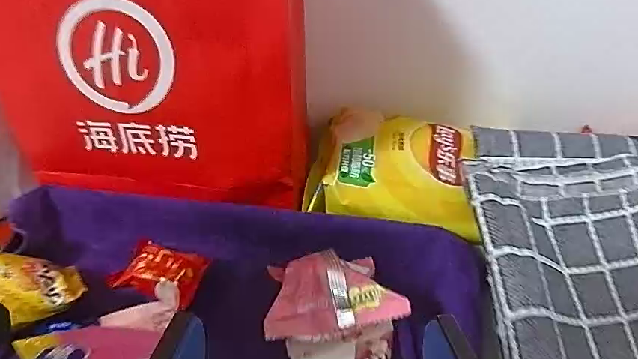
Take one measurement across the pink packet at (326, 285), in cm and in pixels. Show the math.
Actual span ~ 4.9 cm
Edge pixels: (317, 252), (341, 334)
Apparent span = sqrt((341 - 317)**2 + (334 - 252)**2) = 85 px
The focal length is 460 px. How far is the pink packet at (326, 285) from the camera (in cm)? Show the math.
Depth = focal length * actual span / apparent span = 460 * 4.9 / 85 = 26.5 cm
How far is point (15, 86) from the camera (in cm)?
27.5
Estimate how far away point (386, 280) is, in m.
0.31
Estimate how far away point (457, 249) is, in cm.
30.4
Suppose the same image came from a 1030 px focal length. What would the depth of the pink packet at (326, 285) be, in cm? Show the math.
Depth = focal length * actual span / apparent span = 1030 * 4.9 / 85 = 59.4 cm
